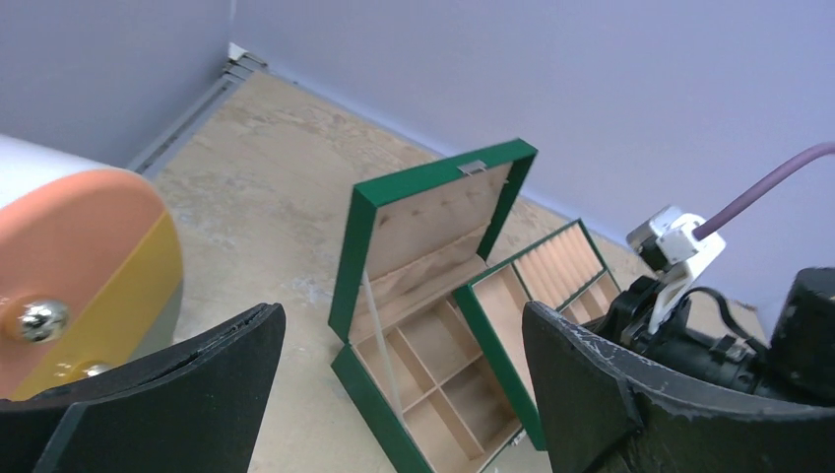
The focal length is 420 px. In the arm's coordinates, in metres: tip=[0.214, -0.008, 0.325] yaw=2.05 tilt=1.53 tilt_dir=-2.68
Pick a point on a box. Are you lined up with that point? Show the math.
Box: at (427, 214)
Going straight down, the gripper lands: below the picture
Offset right in the picture ≈ 0.078 m
Offset up in the picture ≈ 0.201 m
Picture right, in the arm's axes = (cos(yaw), sin(yaw)) = (cos(2.05), sin(2.05)) = (-0.461, 0.887)
Picture up, in the arm's axes = (-sin(yaw), cos(yaw)) = (-0.887, -0.461)
Move = offset right × picture right + offset up × picture up = 0.078 × (-0.461, 0.887) + 0.201 × (-0.887, -0.461) = (-0.214, -0.023) m
New position = tip + move = (0.214, -0.008) + (-0.214, -0.023) = (0.000, -0.031) m
Distance to move = √((-0.214)² + (-0.023)²) = 0.215 m
Lined up (within 0.02 m)? 0.215 ≥ 0.02, so no
